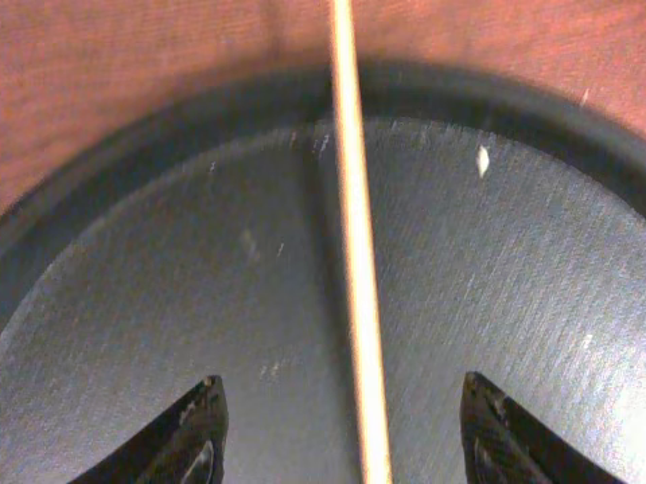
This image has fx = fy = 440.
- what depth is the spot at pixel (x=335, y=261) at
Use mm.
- 171 mm
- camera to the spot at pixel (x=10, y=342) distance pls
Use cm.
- 17.4 cm
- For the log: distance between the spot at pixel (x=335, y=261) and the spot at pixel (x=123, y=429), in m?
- 0.107 m
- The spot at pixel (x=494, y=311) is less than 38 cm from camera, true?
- yes
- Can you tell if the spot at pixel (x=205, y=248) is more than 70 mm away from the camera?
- yes
